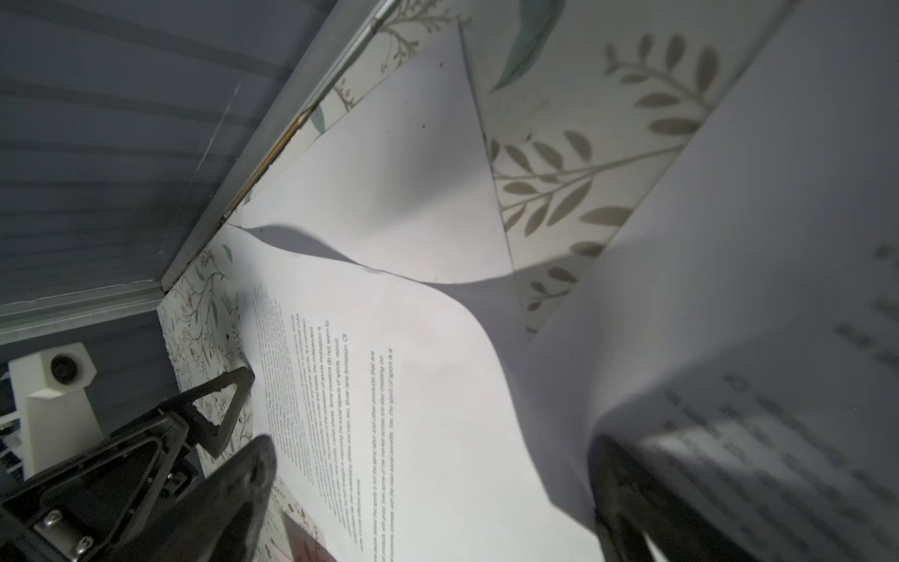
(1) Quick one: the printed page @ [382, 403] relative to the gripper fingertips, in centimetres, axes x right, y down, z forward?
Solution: (-2.6, 1.2, 6.8)
